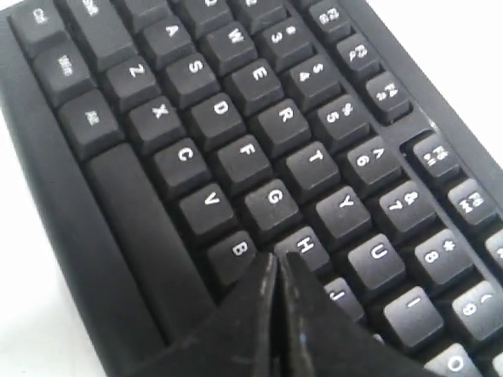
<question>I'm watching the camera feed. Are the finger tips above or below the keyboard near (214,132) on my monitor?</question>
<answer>below</answer>
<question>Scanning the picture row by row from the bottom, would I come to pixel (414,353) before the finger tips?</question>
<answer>yes</answer>
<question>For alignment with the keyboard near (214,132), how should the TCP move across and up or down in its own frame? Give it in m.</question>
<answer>0.02m to the left; 0.04m up</answer>
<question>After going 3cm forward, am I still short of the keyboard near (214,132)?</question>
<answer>yes</answer>
